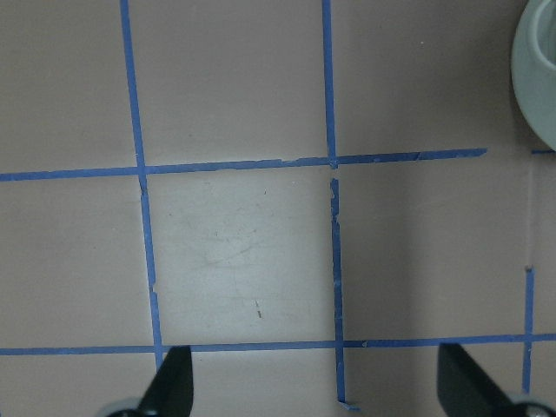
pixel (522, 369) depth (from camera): 514 mm
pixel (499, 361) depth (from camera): 514 mm
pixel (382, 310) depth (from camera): 511 mm
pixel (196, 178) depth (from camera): 498 mm
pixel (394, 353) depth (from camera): 519 mm
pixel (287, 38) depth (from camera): 470 mm
